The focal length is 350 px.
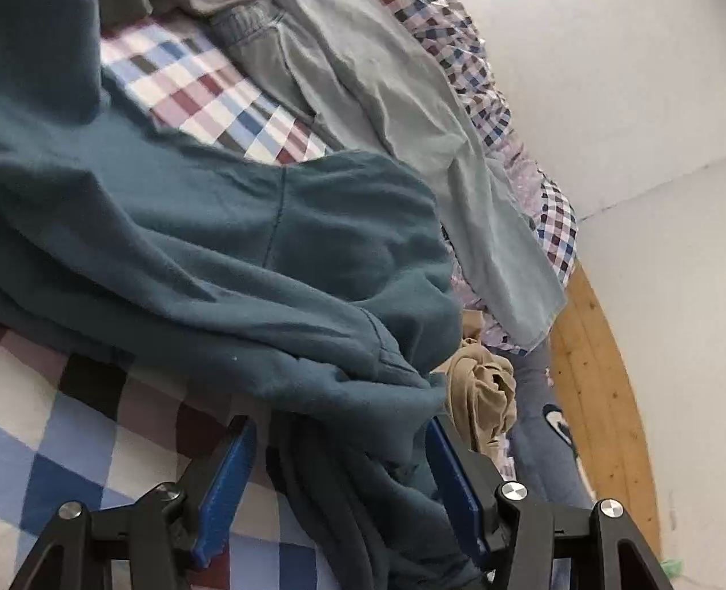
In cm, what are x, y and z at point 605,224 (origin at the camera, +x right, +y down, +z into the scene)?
(109.9, -35.0, 130.0)

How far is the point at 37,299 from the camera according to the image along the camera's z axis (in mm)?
75

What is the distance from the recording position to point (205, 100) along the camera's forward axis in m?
0.22

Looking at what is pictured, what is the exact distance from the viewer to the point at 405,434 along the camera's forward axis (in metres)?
0.14

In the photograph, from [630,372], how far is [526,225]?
68.5cm

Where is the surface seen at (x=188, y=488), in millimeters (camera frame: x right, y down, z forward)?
(-43, 47, 70)

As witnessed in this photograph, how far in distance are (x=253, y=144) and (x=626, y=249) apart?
1510mm

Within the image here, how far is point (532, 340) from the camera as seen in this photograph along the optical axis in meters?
0.74

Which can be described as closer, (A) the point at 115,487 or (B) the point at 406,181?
(A) the point at 115,487

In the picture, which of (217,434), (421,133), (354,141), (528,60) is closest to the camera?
(217,434)

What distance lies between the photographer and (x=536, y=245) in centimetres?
73.9

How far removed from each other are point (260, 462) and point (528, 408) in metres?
0.82

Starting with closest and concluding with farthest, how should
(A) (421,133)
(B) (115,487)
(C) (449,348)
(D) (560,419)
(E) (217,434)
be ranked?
(B) (115,487), (E) (217,434), (C) (449,348), (A) (421,133), (D) (560,419)

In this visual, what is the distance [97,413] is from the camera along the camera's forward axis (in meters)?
0.09

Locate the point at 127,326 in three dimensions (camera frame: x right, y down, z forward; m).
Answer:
(-0.073, 0.008, 0.092)

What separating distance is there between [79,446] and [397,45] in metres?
0.66

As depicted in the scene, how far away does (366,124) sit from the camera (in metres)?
0.48

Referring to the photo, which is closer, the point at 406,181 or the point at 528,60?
the point at 406,181

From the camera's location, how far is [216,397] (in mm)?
141

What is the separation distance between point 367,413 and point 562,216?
0.88m

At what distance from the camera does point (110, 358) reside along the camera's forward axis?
103 mm

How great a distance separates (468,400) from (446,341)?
0.18 metres

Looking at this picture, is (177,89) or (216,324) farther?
(177,89)
